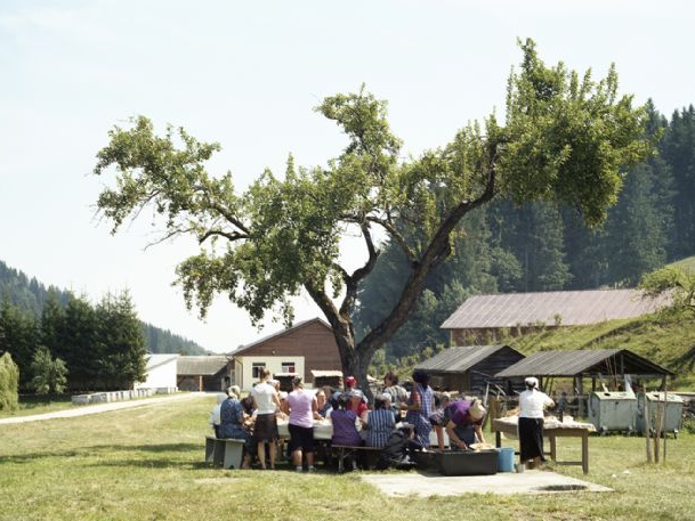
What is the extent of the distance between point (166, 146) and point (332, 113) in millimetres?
5716

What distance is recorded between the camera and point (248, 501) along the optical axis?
51.6 feet

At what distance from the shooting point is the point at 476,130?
31.5 metres

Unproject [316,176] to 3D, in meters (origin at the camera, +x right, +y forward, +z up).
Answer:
(-0.87, 31.32, 2.38)

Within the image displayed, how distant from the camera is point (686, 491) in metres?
16.3

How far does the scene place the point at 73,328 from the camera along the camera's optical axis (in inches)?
2885

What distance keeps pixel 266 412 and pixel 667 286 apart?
132ft

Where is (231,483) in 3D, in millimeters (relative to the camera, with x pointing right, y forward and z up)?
(-1880, 17948, -3613)

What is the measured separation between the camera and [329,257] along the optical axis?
99.2ft

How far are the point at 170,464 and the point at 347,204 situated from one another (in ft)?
34.8

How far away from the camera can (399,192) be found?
107 ft

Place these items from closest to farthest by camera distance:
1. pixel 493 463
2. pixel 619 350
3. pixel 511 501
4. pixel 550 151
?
pixel 511 501 < pixel 493 463 < pixel 550 151 < pixel 619 350

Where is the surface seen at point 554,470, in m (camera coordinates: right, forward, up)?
(3.72, 19.99, -3.78)

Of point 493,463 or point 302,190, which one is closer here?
point 493,463

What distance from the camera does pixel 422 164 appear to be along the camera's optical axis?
32.6 metres

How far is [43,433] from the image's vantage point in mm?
34804

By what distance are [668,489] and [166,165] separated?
60.7 feet

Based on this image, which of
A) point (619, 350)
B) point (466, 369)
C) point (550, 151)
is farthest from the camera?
point (466, 369)

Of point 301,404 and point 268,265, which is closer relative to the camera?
point 301,404

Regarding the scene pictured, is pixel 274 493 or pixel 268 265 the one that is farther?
pixel 268 265

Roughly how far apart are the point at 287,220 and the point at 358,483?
13.3m

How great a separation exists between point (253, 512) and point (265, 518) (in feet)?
1.44

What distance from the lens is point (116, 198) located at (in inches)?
1225
